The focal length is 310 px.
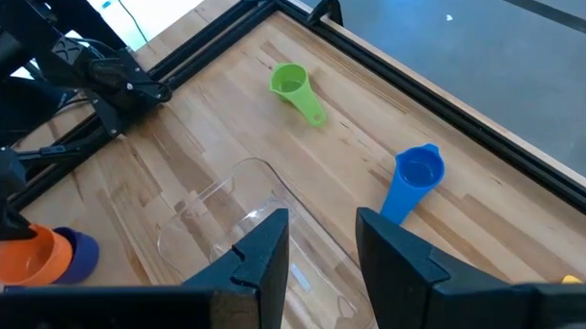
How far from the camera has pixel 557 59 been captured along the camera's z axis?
4.575 feet

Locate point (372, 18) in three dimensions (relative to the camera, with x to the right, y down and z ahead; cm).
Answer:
(45.3, -83.1, 177.1)

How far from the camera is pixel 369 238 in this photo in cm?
8.9

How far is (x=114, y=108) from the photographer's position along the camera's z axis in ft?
2.005

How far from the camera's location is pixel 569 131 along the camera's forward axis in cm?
124.6

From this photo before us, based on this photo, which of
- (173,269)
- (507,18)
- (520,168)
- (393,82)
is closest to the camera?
(520,168)

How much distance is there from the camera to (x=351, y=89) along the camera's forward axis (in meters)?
0.539

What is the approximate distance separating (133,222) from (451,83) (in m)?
1.475

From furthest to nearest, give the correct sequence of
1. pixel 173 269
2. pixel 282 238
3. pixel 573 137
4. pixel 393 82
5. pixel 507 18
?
1. pixel 507 18
2. pixel 573 137
3. pixel 393 82
4. pixel 173 269
5. pixel 282 238

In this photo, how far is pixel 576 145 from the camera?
3.981 feet

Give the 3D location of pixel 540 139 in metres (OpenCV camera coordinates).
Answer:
(1.017, -0.105, 1.261)

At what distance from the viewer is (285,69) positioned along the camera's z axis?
0.551 metres

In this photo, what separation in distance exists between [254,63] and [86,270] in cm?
46.3

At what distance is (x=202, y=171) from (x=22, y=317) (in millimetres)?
519

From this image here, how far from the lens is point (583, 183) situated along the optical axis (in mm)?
382

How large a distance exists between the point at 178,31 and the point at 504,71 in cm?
144.4

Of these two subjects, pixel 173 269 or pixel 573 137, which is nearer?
pixel 173 269

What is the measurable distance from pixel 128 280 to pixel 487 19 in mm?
1902

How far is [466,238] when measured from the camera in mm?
398

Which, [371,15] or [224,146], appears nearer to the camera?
[224,146]

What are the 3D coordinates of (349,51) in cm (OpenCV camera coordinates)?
(10.3, -20.7, 57.0)

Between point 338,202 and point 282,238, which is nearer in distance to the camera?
point 282,238

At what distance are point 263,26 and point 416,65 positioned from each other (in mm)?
1148
